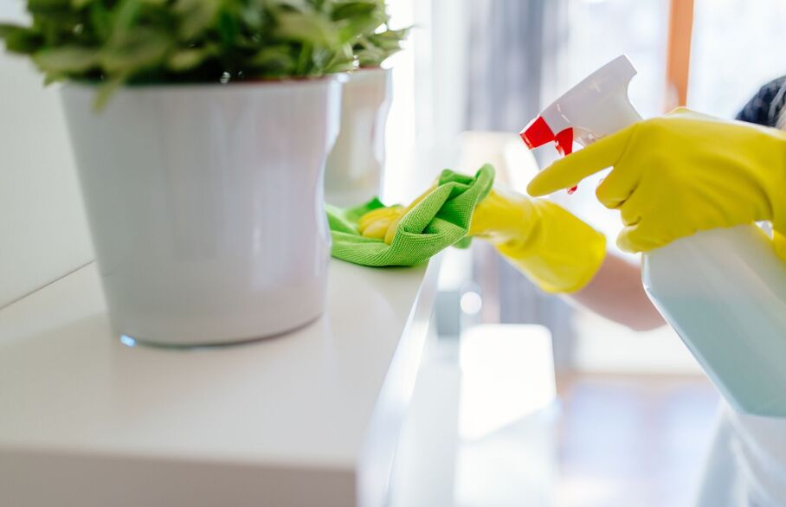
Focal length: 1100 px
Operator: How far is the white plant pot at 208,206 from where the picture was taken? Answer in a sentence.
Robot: From the look of it, the white plant pot at 208,206 is 0.591 metres from the camera.
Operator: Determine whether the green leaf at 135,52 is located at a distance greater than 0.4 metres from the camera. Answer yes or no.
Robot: yes
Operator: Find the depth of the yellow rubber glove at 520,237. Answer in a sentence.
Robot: From the lens, the yellow rubber glove at 520,237 is about 0.999 metres away.
